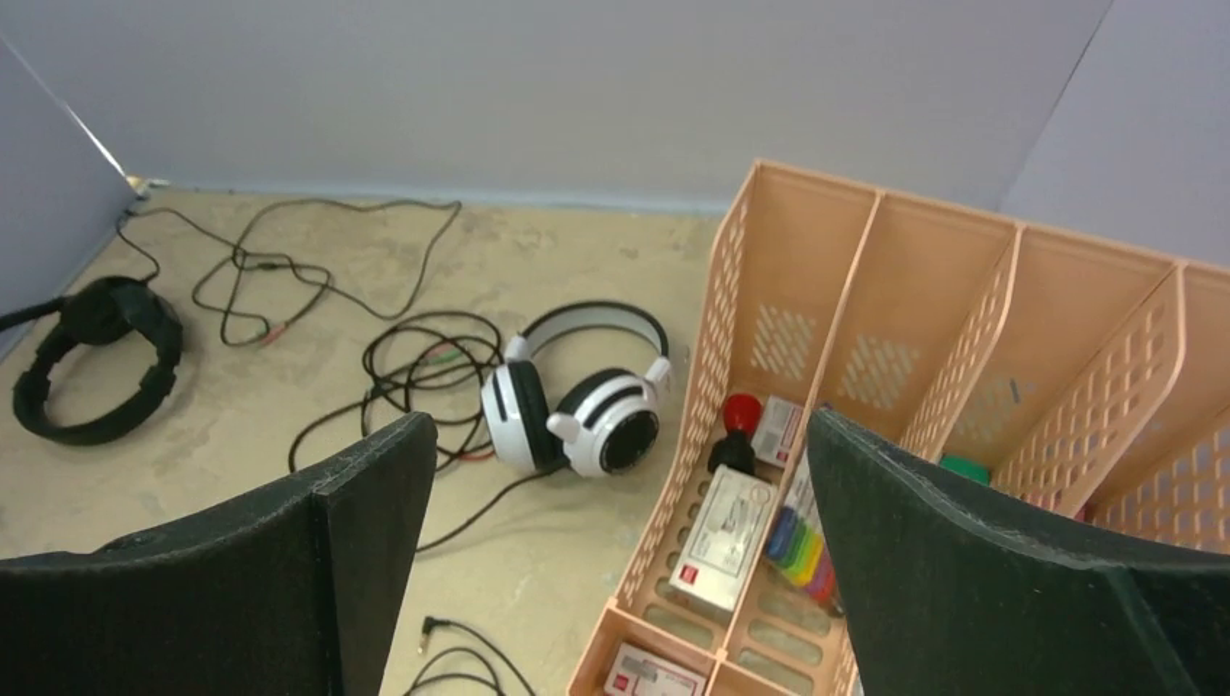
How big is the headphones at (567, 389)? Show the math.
Real size ≈ 16.5 cm
Edges: (482, 389), (667, 389)
Size in pixels = 667 − 482 = 185 px
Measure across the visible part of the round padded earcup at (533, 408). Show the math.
Real size ≈ 9.0 cm
Edges: (519, 361), (550, 461)
Size in pixels = √((550 − 519)² + (461 − 361)²) = 105 px
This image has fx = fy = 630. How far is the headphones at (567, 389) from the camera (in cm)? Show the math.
Distance from the camera = focal length × real size ÷ size in pixels = 630 × 16.5 ÷ 185 = 56.2 cm
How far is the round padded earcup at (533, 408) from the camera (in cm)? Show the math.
Distance from the camera = focal length × real size ÷ size in pixels = 630 × 9.0 ÷ 105 = 54.0 cm
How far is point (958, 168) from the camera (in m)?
0.706
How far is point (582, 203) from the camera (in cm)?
81.1
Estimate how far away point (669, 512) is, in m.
0.518
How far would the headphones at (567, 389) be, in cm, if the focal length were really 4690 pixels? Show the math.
Distance from the camera = focal length × real size ÷ size in pixels = 4690 × 16.5 ÷ 185 = 418.3 cm
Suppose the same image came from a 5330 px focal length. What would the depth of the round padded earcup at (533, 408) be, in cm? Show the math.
Distance from the camera = focal length × real size ÷ size in pixels = 5330 × 9.0 ÷ 105 = 456.9 cm
